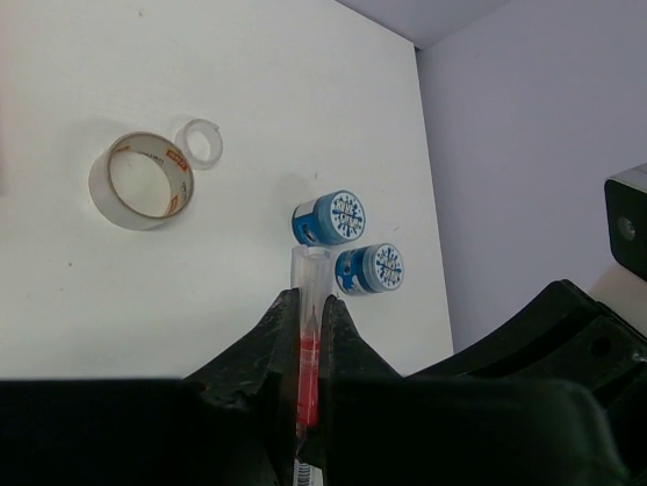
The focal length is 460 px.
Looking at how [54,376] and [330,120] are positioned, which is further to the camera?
[330,120]

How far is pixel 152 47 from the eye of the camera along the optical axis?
1.627 feet

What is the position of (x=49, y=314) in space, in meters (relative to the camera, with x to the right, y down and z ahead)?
(-0.233, 0.061, 0.386)

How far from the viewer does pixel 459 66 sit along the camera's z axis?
84.9cm

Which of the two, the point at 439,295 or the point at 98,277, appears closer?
the point at 98,277

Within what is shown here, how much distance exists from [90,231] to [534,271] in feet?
2.13

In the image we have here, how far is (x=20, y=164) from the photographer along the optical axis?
1.284 ft

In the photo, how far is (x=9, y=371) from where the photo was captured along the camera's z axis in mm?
361

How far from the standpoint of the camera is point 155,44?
19.63 inches

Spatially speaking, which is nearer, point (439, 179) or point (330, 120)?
point (330, 120)

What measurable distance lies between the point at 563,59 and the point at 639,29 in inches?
4.00

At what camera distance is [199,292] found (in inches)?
19.05

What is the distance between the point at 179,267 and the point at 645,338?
410 millimetres

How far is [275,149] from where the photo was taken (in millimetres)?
590

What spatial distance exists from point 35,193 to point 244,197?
21.6cm

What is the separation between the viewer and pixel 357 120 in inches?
28.17

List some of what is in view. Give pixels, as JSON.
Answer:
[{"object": "pen", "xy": [304, 356]}, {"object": "small clear ring", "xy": [201, 143]}, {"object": "large clear tape ring", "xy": [139, 181]}]

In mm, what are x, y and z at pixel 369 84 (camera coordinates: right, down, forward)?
(77, -261, 756)
